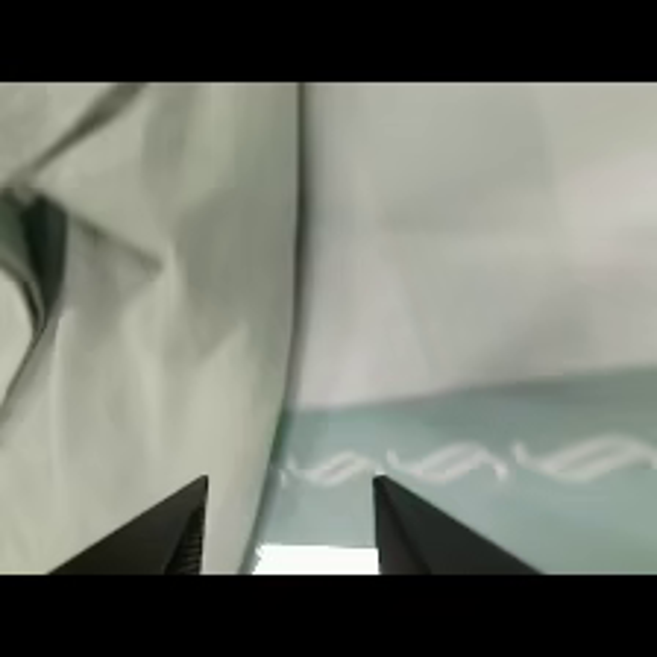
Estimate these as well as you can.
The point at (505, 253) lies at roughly 150 mm from the camera.
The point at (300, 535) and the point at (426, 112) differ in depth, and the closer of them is the point at (426, 112).
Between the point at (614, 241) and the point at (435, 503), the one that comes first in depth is the point at (614, 241).
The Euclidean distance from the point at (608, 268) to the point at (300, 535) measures 131 mm.
